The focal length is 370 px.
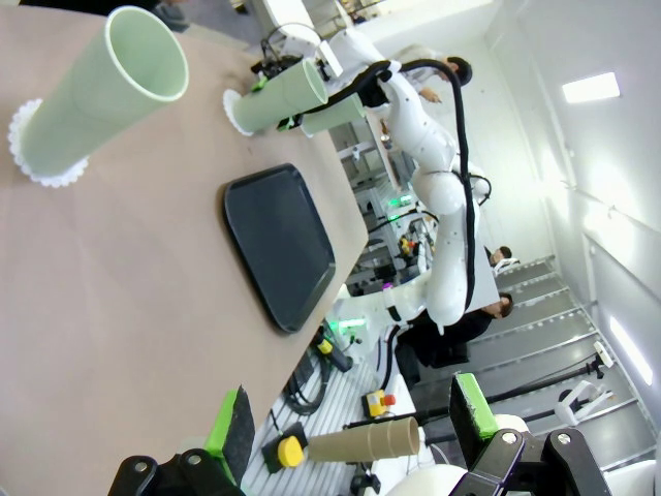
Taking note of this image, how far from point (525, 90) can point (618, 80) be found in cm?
225.4

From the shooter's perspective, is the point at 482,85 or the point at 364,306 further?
the point at 482,85

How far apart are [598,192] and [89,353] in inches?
163.51

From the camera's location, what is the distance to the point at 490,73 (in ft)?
14.95

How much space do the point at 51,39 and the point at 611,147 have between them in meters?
3.70

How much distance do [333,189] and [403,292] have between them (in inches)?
14.13

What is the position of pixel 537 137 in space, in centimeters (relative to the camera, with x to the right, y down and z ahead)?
(271.8, -152.2, 426.6)

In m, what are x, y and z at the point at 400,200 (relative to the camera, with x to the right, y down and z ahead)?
(0.538, -0.409, 2.858)

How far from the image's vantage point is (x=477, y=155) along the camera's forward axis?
16.301 ft

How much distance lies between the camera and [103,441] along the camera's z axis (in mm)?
257

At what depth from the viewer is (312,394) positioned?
892 millimetres

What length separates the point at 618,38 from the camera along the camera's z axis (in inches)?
72.60

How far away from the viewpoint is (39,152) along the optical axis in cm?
24.5

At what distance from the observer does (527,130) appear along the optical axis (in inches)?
177.75

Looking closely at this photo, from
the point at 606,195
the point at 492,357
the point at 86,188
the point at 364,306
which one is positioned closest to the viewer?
the point at 86,188

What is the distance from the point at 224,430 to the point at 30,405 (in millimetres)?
232

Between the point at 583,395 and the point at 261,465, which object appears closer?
the point at 261,465

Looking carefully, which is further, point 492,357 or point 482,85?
point 482,85

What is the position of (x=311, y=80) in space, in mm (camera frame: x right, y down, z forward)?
(-34, -307, 617)

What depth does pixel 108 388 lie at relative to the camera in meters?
0.28

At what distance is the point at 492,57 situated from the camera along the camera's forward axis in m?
4.46

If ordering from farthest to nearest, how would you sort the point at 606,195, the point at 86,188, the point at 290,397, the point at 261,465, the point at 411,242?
the point at 606,195 > the point at 411,242 > the point at 290,397 > the point at 261,465 > the point at 86,188

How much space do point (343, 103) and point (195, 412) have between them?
0.79 metres
